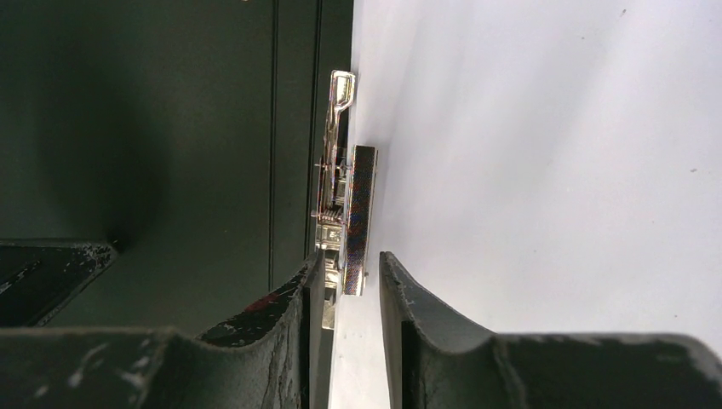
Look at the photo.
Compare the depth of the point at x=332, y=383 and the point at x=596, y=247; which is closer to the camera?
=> The point at x=596, y=247.
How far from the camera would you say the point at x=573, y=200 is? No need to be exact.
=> Roughly 7 in.
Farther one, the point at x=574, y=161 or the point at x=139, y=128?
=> The point at x=139, y=128.
